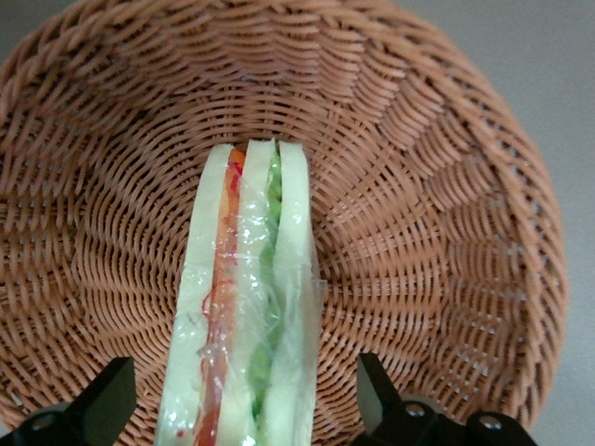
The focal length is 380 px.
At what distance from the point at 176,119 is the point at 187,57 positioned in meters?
0.034

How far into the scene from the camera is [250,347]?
0.419 feet

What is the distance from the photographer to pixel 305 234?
0.513ft

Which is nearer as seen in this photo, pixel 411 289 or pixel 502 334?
pixel 502 334

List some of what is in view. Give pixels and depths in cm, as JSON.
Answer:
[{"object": "basket weave", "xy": [428, 190], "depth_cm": 19.3}, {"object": "sandwich", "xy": [245, 316], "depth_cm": 13.3}]

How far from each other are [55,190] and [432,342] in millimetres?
223

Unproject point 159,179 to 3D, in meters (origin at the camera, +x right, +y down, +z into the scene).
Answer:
(-0.075, -0.024, 0.208)

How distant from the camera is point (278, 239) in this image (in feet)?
0.495

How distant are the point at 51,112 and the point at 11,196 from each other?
5.0 centimetres

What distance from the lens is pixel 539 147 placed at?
19.9cm

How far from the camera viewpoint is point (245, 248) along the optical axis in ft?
0.480

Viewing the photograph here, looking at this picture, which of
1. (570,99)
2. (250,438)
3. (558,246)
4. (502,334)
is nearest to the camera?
(250,438)

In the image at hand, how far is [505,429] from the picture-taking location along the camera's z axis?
9.4 cm

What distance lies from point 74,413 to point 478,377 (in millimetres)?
171

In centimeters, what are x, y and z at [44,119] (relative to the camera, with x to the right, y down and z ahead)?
(-12.0, -4.9, 18.2)

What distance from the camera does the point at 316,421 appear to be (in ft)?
0.747

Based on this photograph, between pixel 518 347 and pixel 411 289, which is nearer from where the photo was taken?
pixel 518 347

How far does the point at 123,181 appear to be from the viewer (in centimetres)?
21.2
